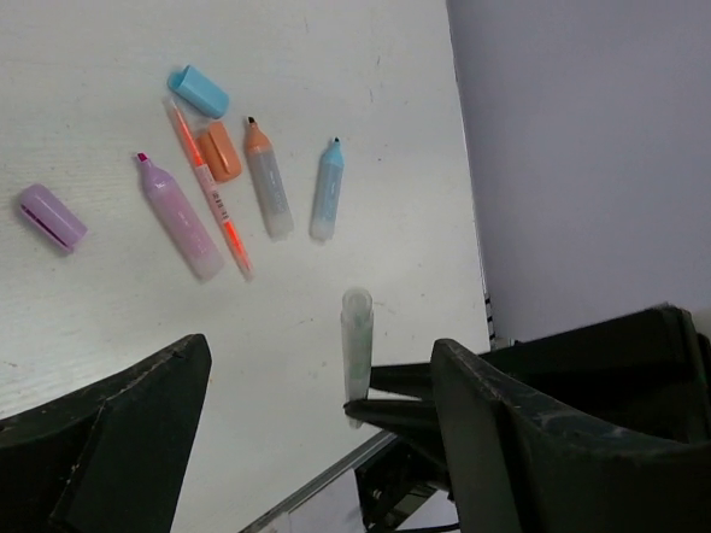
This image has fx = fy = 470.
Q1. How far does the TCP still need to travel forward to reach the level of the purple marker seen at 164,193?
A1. Approx. 195 mm.

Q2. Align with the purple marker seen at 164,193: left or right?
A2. Should be left.

